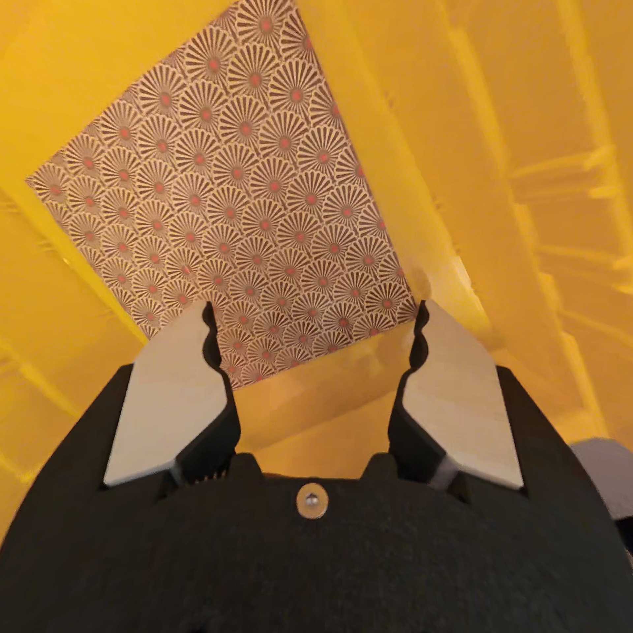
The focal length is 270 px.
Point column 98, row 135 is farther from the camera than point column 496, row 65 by 6.5 cm.
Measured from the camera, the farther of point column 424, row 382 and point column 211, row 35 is point column 211, row 35.
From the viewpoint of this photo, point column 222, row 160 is 12.4 cm away.
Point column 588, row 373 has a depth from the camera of 9.0 cm.
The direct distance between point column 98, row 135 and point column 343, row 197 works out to 12.0 cm.
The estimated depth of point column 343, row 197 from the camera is 12.6 cm.
